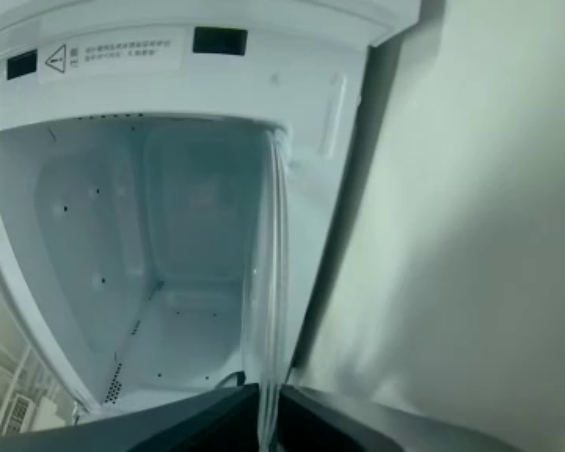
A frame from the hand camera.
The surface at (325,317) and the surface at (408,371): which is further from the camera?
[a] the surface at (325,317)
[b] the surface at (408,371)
a
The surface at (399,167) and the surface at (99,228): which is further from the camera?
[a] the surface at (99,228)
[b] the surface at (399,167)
a
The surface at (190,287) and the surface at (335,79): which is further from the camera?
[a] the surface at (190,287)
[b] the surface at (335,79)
a
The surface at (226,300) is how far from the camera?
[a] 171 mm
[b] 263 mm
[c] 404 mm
c
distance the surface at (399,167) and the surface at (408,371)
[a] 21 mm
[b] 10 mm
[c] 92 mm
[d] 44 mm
c
